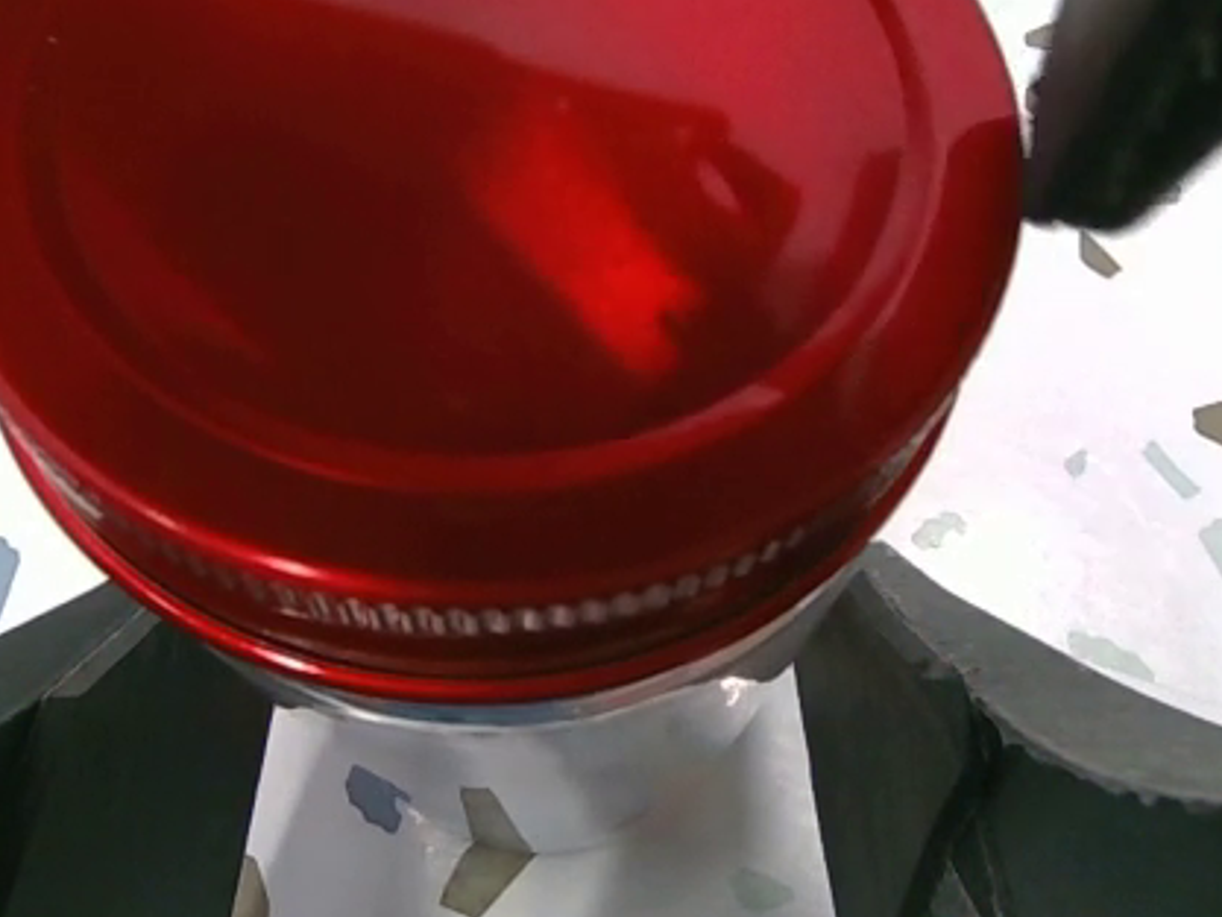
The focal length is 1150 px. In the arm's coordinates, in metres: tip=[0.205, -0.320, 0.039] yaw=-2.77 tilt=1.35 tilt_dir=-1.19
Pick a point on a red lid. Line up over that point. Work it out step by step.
Red lid: pixel (470, 162)
Going straight down, the gripper lands at: (538, 519)
Error right in the image ≈ 0.005 m, after correcting for the viewing angle (in raw pixels, the point is left of the landing spot)
Error up in the image ≈ -0.013 m, after correcting for the viewing angle (in raw pixels, the point is above the landing spot)
Image right, in the arm's axes = (cos(yaw), sin(yaw)) = (cos(-2.77), sin(-2.77)) = (-0.932, -0.363)
Image up, in the arm's axes = (-sin(yaw), cos(yaw)) = (0.363, -0.932)
Move = error right × image right + error up × image up = 0.005 × (-0.932, -0.363) + (-0.013) × (0.363, -0.932) = (-0.009, 0.010) m
Target = tip + move = (0.205, -0.320) + (-0.009, 0.010) = (0.196, -0.310) m
Distance to move = √((-0.009)² + 0.010²) = 0.013 m
Lined up already (within 0.02 m)? 0.013 < 0.02, so yes
